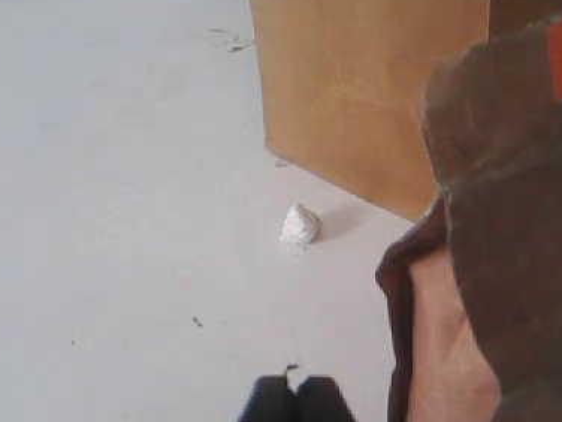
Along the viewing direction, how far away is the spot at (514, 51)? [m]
I'd say 0.132 m.
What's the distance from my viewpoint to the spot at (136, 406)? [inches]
I'd say 11.7 in.
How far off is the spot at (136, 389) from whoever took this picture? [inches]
Estimated at 11.9 in.
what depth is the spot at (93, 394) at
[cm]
Roughly 30.5 cm.
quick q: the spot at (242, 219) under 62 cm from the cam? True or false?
True.
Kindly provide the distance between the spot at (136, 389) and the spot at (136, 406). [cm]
It comes to 0.8 cm.
